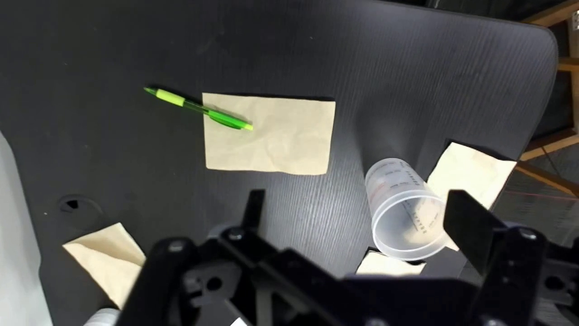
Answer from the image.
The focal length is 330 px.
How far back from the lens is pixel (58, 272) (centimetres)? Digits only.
55.5

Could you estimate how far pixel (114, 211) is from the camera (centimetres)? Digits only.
49.5

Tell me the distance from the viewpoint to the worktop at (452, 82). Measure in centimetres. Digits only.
40.1

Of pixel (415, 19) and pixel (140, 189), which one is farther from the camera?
pixel (140, 189)

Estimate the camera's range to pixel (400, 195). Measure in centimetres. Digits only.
35.5

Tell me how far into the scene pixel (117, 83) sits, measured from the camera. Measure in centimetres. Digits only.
40.3

